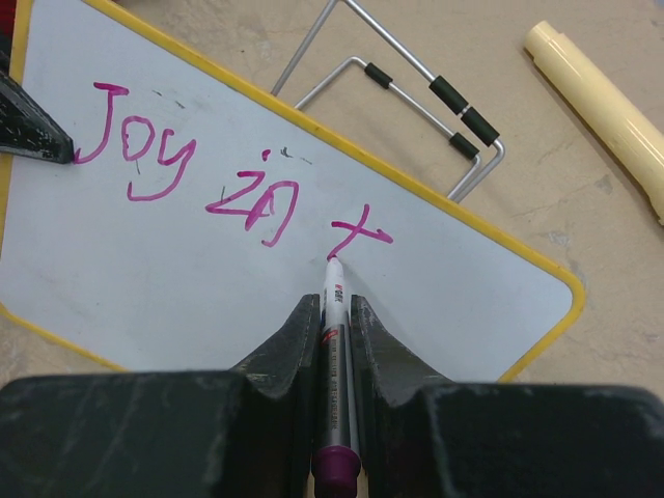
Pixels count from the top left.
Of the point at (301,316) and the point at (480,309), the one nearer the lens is the point at (301,316).
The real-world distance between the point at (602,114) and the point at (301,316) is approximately 34.8 cm.
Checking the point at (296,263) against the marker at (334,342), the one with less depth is the marker at (334,342).
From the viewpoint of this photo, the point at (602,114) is 33.9 cm away.
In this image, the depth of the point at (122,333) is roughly 24.3 cm.
